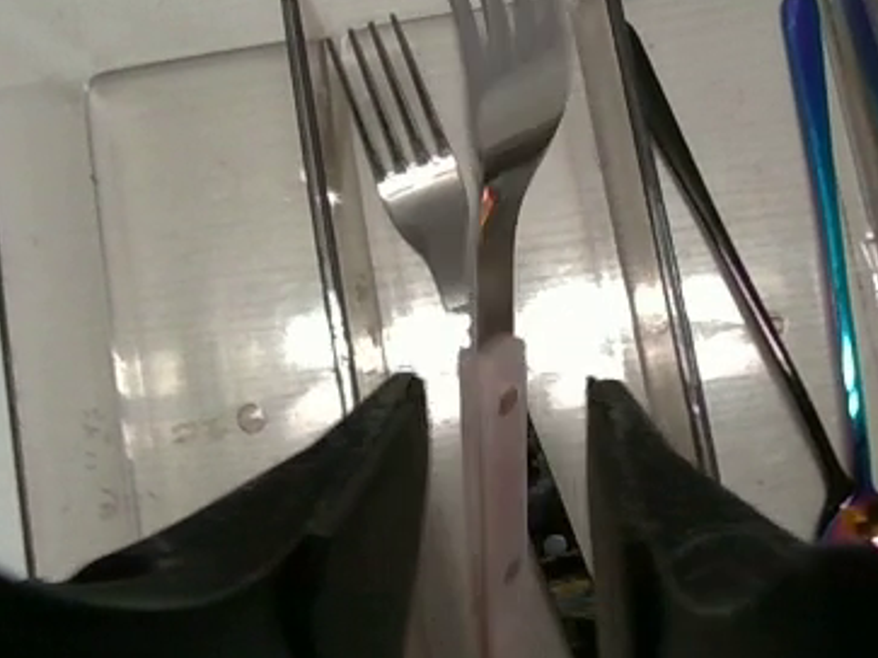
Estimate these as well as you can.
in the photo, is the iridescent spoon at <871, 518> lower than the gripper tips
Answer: Yes.
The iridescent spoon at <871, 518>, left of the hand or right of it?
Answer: Confirmed: right.
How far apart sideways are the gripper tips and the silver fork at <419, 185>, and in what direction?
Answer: That's 3.1 cm to the left.
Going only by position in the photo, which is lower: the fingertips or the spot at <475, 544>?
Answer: The spot at <475, 544> is lower in the photo.
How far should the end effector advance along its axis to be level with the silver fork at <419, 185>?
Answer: Something like 12.2 cm.
